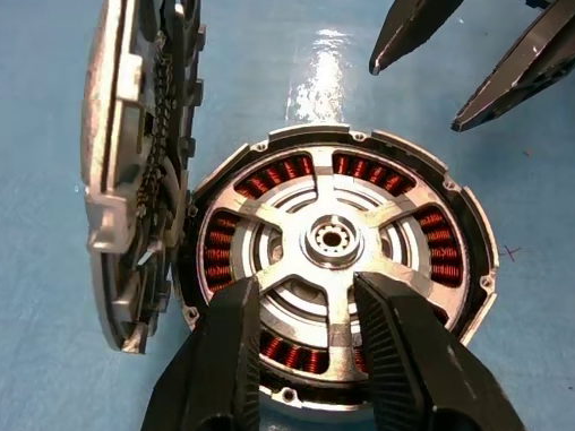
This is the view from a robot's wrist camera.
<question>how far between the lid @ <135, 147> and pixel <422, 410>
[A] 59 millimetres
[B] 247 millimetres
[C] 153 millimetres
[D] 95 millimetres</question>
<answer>[A] 59 millimetres</answer>
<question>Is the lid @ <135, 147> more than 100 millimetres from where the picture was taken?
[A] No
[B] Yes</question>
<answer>[A] No</answer>
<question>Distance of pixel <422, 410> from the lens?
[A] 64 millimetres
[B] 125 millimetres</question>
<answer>[A] 64 millimetres</answer>
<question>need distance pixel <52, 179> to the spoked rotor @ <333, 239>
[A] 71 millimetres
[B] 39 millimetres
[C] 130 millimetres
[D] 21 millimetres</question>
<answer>[C] 130 millimetres</answer>
